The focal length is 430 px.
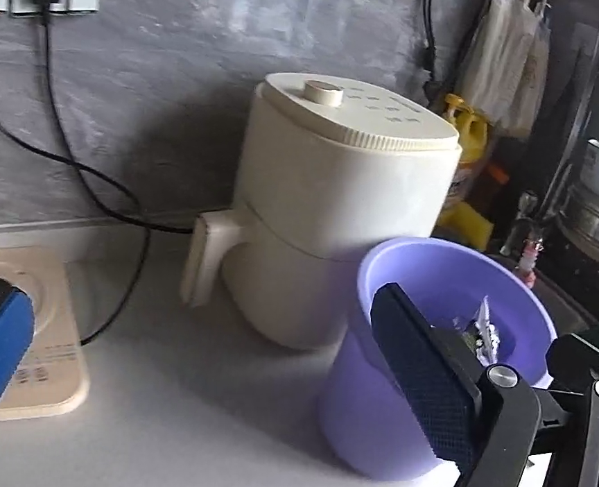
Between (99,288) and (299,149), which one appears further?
(99,288)

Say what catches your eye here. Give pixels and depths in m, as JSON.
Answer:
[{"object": "flat beige scale", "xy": [53, 369], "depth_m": 0.324}]

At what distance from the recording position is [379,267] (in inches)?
14.37

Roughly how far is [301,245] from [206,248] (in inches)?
3.65

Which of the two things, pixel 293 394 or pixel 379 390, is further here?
pixel 293 394

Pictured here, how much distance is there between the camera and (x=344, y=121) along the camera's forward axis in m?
0.348

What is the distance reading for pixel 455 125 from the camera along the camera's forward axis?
68.1 centimetres

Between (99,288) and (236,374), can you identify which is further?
(99,288)

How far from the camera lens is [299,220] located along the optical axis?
0.382 meters

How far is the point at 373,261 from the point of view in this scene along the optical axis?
0.349 meters

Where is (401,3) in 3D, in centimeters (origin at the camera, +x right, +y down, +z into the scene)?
(16.6, -33.3, 54.0)

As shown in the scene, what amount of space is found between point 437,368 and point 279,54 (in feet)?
1.550

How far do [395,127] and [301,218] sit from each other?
0.383ft

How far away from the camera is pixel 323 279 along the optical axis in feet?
1.318

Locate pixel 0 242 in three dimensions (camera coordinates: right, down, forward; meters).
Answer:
(-0.343, 0.011, 0.409)

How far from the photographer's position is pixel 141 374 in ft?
1.263

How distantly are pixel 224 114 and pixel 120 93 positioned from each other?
0.435 ft

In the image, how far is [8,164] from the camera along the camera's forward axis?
1.236ft
